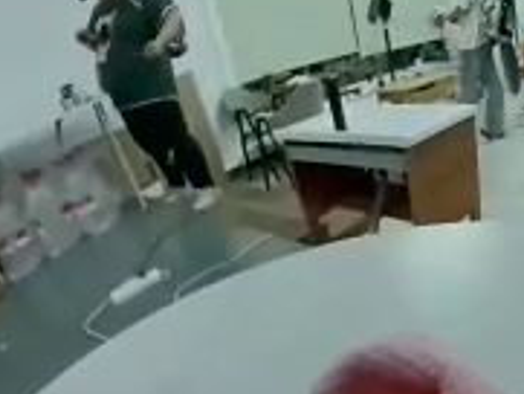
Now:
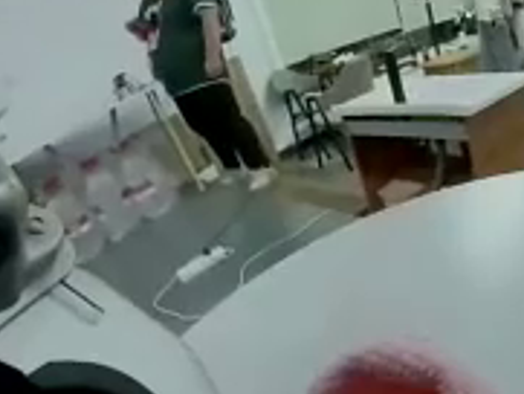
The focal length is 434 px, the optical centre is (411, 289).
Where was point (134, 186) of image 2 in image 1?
[75, 201]
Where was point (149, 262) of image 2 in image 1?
[84, 281]
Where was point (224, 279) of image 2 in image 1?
[158, 302]
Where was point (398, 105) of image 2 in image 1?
[339, 133]
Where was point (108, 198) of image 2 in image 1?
[48, 212]
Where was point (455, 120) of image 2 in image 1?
[396, 150]
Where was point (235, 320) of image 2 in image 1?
[74, 391]
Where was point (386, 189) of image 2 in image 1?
[329, 216]
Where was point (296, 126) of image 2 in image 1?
[246, 145]
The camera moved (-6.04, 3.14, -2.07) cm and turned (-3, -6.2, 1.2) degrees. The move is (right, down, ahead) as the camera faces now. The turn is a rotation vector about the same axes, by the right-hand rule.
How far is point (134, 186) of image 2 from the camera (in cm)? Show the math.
Match in image 1: (75, 201)
Lens distortion: too large to triangulate
Estimated depth ≈ 251.4 cm
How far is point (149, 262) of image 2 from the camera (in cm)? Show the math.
Match in image 1: (84, 281)
Lens distortion: too large to triangulate
Estimated depth ≈ 215.2 cm
